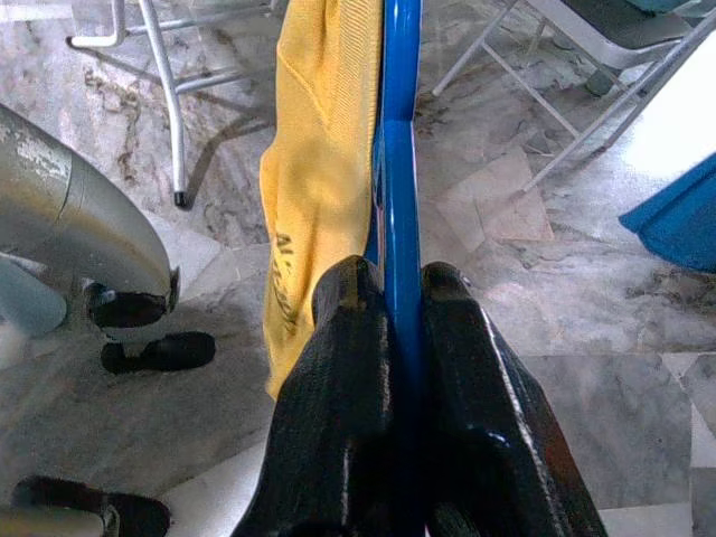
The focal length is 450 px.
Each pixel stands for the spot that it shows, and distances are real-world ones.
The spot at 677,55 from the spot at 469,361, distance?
1.204m.
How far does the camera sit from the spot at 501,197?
1.107m.
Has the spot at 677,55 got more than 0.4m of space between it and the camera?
Yes.
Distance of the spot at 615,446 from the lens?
0.860m.
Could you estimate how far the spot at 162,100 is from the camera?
1.094m.
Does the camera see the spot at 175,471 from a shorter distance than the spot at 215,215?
Yes.
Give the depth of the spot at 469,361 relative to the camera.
0.063m.
